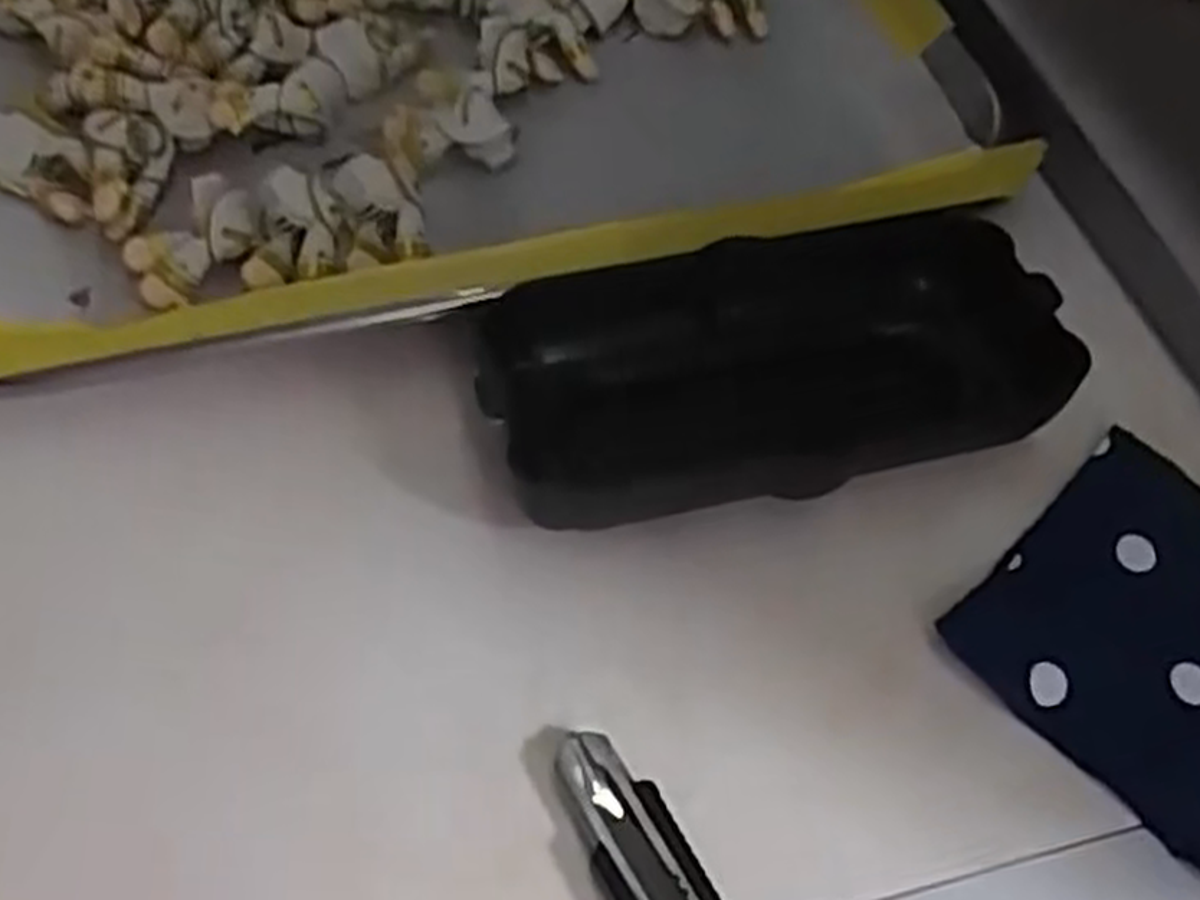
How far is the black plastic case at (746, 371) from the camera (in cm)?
23.1
